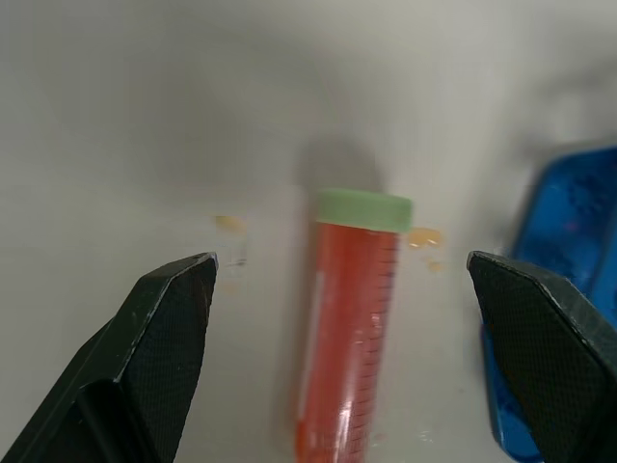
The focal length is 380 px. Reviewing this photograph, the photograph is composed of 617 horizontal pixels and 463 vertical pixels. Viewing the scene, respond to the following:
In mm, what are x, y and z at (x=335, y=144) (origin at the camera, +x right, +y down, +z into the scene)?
(10, -33, 143)

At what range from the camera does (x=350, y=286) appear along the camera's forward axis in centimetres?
13.4

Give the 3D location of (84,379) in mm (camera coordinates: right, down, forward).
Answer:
(-33, 22, 57)

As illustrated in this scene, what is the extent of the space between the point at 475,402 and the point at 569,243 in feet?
0.257

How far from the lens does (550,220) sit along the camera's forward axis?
0.159 m

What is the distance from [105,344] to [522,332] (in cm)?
7.7

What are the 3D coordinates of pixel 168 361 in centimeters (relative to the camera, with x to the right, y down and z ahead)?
(-2.5, 2.3, 6.9)

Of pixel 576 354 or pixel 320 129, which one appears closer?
pixel 576 354

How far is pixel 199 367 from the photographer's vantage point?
0.083 meters

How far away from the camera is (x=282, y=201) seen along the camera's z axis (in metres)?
0.142

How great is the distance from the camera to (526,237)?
6.33 inches

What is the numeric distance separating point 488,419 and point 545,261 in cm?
7.3

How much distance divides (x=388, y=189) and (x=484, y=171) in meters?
0.044

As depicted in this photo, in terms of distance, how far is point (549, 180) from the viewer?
161mm

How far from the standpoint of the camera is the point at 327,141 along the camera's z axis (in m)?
0.142

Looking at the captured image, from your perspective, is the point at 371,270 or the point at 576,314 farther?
the point at 371,270

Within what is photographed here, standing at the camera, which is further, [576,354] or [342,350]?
[342,350]

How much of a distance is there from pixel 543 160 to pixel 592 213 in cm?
2.9

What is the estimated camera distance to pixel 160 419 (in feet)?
0.214

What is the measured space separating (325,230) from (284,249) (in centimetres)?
1.7

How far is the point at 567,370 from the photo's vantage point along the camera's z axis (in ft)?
0.207
